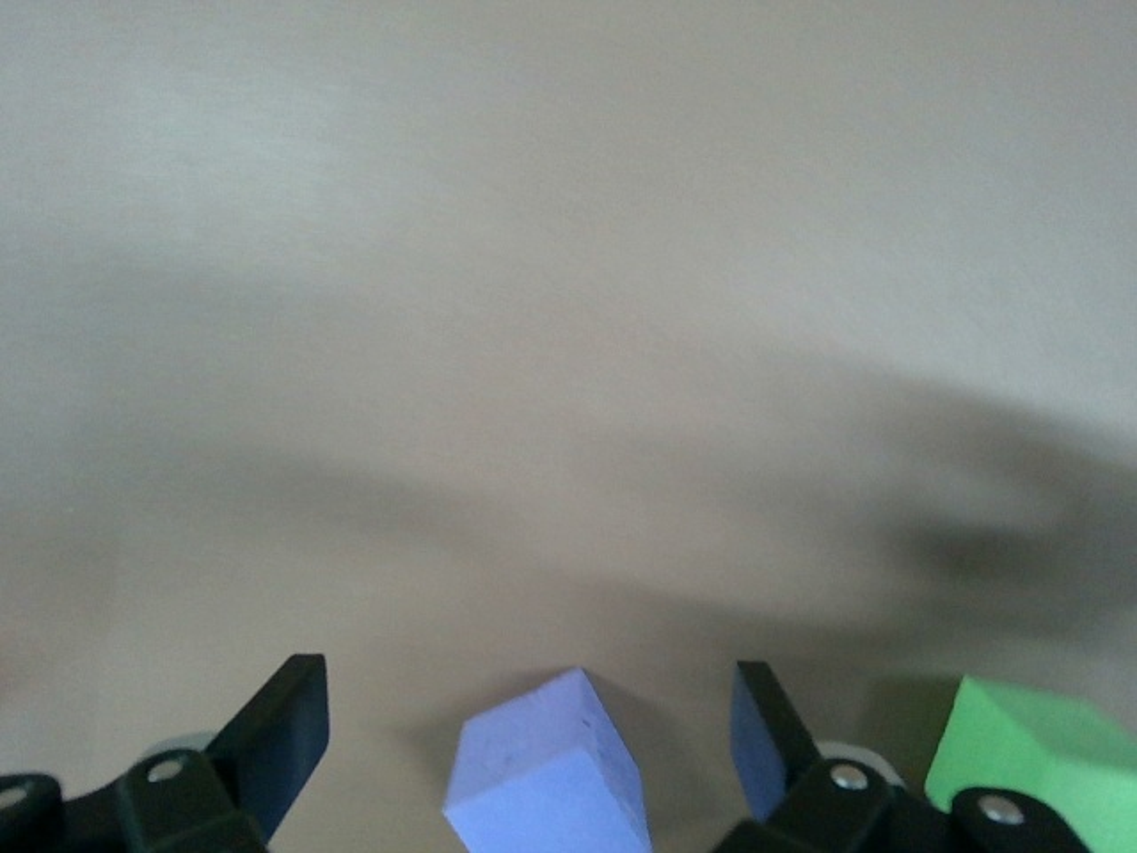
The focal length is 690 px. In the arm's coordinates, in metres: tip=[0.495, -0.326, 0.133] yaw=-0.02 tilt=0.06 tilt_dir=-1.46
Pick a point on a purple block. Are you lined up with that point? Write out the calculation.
Purple block: pixel (546, 777)
Going straight down, the gripper lands at: (548, 529)
Offset right in the image ≈ -0.001 m
Offset up in the image ≈ -0.080 m
Image right, in the arm's axes = (cos(yaw), sin(yaw)) = (cos(-0.02), sin(-0.02)) = (1.000, -0.020)
Image up, in the arm's axes = (-sin(yaw), cos(yaw)) = (0.020, 1.000)
Move = offset right · image right + offset up · image up = -0.001 · (1.000, -0.020) + (-0.080) · (0.020, 1.000) = (-0.003, -0.080) m
New position = tip + move = (0.495, -0.326) + (-0.003, -0.080) = (0.492, -0.406) m
Distance to move = √((-0.003)² + (-0.080)²) = 0.080 m
Lined up (within 0.02 m)? 0.080 ≥ 0.02, so no
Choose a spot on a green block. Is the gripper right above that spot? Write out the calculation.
Green block: pixel (1040, 745)
Going straight down, the gripper lands at: (548, 529)
Offset right in the image ≈ 0.193 m
Offset up in the image ≈ -0.079 m
Image right, in the arm's axes = (cos(yaw), sin(yaw)) = (cos(-0.02), sin(-0.02)) = (1.000, -0.020)
Image up, in the arm's axes = (-sin(yaw), cos(yaw)) = (0.020, 1.000)
Move = offset right · image right + offset up · image up = 0.193 · (1.000, -0.020) + (-0.079) · (0.020, 1.000) = (0.191, -0.083) m
New position = tip + move = (0.495, -0.326) + (0.191, -0.083) = (0.686, -0.409) m
Distance to move = √(0.191² + (-0.083)²) = 0.208 m
Lined up (within 0.02 m)? 0.208 ≥ 0.02, so no
